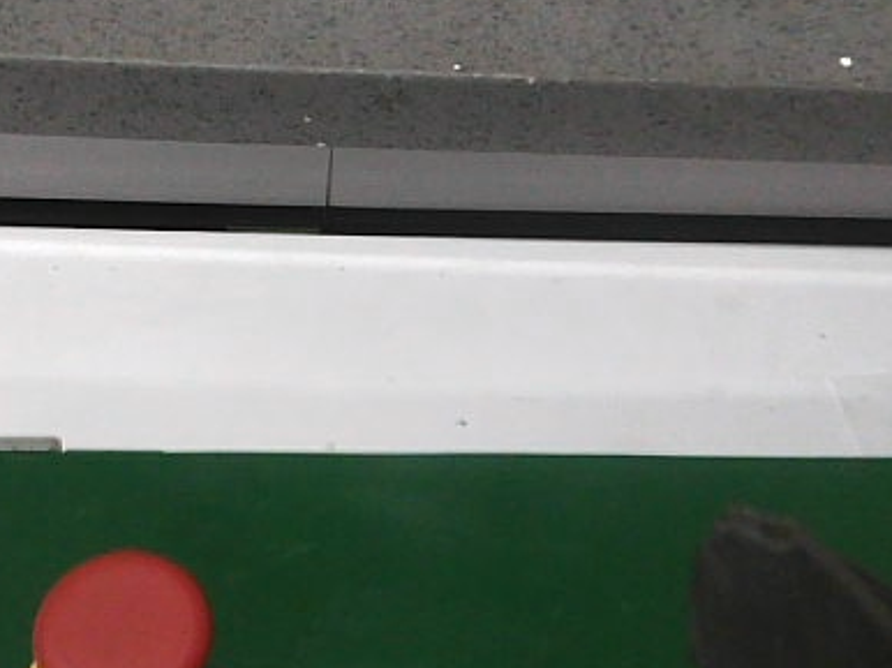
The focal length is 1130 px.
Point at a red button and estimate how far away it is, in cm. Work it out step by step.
Location: (125, 627)
Edges: (35, 635), (211, 635)
Span in the image = 211 − 35 = 176 px
True span ≈ 4.0 cm
Distance from the camera = focal length × true span ÷ span in the image = 1130 × 4.0 ÷ 176 = 25.7 cm
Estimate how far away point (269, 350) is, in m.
0.471
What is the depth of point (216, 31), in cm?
45.4
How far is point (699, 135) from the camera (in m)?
0.469
